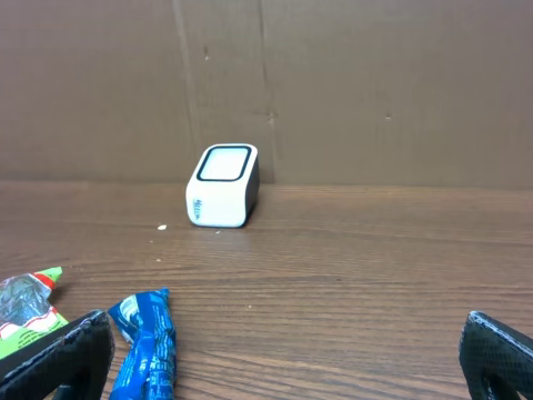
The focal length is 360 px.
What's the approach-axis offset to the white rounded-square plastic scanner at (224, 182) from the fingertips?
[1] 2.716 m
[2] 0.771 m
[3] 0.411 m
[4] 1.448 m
3
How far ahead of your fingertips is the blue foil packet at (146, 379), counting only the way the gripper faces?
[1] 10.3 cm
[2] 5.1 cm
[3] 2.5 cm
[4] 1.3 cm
1
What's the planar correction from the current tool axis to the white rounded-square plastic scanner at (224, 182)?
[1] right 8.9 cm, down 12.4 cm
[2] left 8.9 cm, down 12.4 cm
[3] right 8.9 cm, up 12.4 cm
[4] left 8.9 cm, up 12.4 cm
2
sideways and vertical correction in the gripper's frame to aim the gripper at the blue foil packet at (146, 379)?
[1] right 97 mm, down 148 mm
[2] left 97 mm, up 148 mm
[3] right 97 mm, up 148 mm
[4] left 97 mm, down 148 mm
4
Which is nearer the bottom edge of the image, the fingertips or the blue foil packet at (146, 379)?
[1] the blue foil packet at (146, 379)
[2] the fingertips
1
